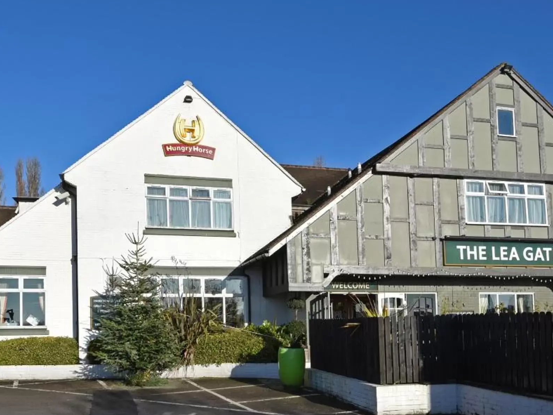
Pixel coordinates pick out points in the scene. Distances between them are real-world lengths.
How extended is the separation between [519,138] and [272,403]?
11.6m

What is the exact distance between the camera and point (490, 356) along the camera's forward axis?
12108 millimetres

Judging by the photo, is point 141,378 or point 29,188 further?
point 29,188

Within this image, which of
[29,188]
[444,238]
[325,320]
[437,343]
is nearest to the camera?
[437,343]

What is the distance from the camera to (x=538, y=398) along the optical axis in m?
10.4

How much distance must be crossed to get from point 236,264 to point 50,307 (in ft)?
18.2

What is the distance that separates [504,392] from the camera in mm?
11261

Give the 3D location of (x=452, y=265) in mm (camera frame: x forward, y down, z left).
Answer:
(20124, 1629, -4952)

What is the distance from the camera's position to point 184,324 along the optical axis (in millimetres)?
19496

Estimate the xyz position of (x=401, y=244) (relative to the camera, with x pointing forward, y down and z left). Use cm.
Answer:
(1984, 104, -348)

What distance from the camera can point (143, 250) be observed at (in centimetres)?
1951

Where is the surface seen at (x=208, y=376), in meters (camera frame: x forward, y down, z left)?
(19.65, 4.66, 1.87)

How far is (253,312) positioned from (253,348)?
2.04 m

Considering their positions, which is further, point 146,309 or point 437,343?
point 146,309

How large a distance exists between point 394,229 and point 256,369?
17.8 feet

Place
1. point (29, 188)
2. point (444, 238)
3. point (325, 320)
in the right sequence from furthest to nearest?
point (29, 188)
point (444, 238)
point (325, 320)

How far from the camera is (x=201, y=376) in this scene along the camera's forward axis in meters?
19.6

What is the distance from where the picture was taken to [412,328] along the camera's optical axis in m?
12.9

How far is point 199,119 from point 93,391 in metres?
8.97

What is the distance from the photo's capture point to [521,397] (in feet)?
35.5

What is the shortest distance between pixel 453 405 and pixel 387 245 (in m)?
7.55

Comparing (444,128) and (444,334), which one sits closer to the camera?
(444,334)

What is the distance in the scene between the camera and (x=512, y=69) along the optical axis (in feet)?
69.9
